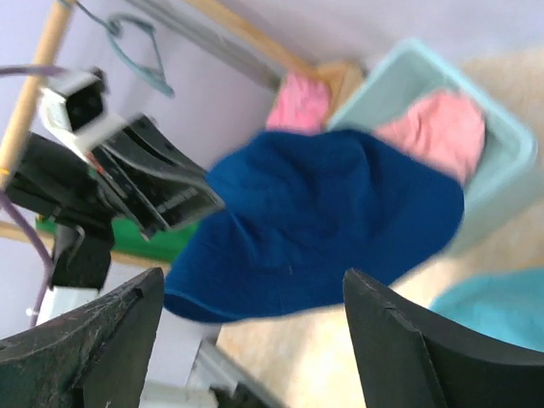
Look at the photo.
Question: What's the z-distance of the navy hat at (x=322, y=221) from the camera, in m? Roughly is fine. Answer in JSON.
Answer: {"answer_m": 0.30}

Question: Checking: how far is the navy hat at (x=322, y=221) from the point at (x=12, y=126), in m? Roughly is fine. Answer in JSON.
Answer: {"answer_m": 0.56}

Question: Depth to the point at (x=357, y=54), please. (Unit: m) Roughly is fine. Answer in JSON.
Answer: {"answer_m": 0.83}

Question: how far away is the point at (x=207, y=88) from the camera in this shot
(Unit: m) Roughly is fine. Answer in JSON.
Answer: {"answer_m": 0.95}

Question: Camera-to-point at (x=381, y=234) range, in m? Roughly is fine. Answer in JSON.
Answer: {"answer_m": 0.30}

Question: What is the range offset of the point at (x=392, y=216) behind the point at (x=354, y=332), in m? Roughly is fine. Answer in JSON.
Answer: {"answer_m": 0.17}

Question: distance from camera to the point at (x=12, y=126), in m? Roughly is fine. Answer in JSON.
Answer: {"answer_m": 0.59}

